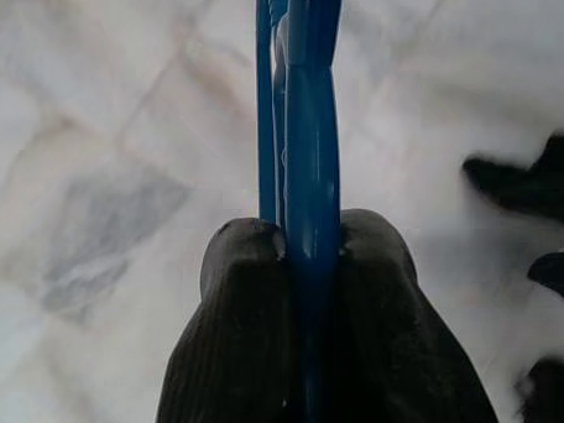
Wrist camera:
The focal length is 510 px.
Could you estimate how far pixel (145, 285) is from the camera, in millimeters? 665mm
Could you estimate how far pixel (375, 77) is from the camera, in millimeters? 685mm
Could you estimate how far pixel (309, 298) is from the camera, in millimeters? 74mm
Could you estimate how far pixel (153, 160) is from the camera, in millimeters? 685mm
Could you estimate how far pixel (407, 155) is from the camera, in millimeters? 670mm
